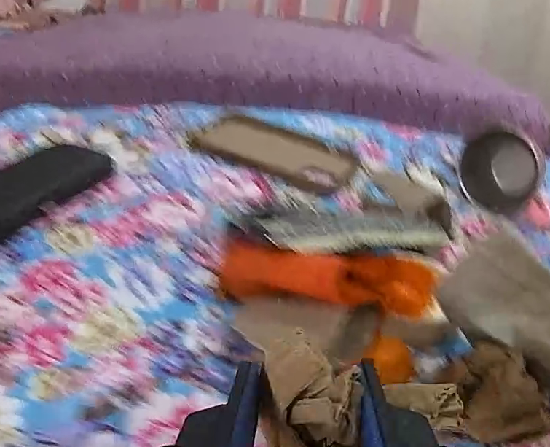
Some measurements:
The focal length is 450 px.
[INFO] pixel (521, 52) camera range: 2191 mm
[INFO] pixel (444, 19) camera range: 2125 mm
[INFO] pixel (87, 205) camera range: 298 mm
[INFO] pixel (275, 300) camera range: 194 mm
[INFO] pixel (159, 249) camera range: 265 mm
